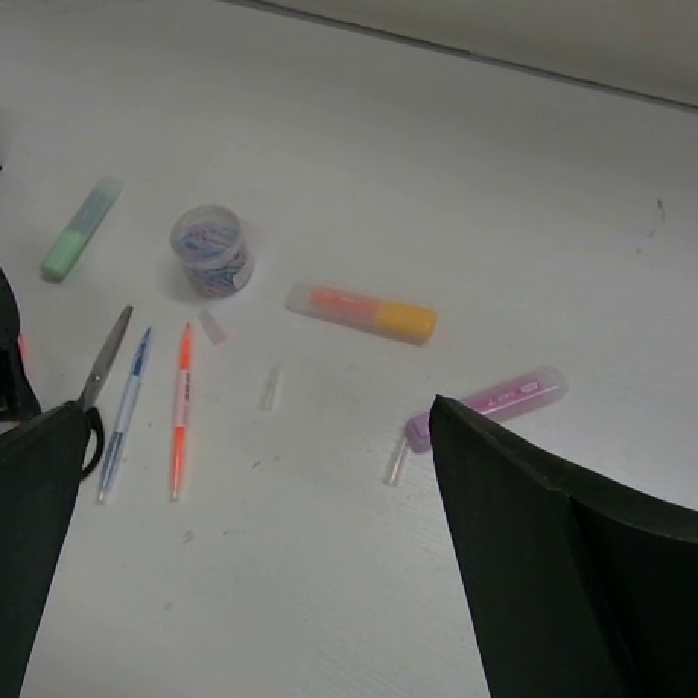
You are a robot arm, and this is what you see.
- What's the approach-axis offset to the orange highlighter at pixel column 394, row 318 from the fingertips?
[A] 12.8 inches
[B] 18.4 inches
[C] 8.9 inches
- C
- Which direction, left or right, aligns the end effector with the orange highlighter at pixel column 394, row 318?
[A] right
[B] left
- A
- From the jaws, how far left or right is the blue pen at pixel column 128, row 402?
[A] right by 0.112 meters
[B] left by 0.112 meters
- B
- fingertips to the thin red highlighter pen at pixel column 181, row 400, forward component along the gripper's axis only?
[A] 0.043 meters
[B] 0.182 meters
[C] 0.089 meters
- B
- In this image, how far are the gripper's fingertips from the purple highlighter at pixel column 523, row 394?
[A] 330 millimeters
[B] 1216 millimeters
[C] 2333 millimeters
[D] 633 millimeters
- A
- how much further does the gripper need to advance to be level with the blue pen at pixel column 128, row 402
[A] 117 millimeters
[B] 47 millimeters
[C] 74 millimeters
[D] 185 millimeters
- D
